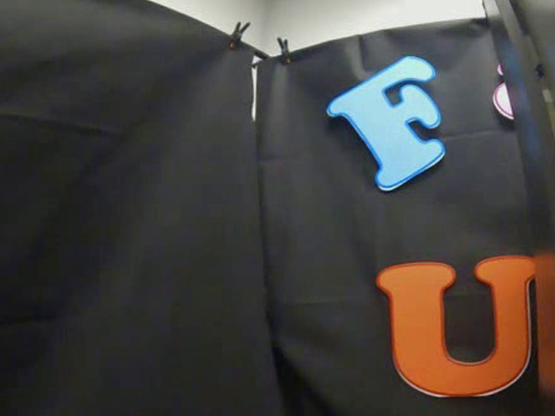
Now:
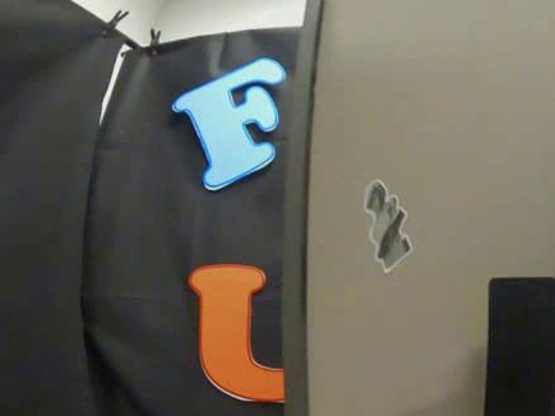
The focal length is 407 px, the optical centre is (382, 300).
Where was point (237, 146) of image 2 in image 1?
[405, 145]
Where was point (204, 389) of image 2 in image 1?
[398, 389]
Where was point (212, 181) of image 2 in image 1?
[386, 182]
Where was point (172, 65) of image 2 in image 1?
[312, 72]
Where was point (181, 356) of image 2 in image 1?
[374, 357]
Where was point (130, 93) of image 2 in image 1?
[276, 102]
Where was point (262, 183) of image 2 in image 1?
[438, 179]
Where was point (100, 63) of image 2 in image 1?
[237, 74]
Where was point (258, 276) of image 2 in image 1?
[448, 271]
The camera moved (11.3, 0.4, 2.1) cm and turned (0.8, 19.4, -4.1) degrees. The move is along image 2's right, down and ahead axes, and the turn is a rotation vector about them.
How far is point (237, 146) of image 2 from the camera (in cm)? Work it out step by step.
Same point in image 1: (405, 145)
Lens distortion: too large to triangulate
Depth: about 79.0 cm
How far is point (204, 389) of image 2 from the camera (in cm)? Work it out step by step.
Same point in image 1: (398, 389)
Lens distortion: too large to triangulate
Depth: about 78.8 cm
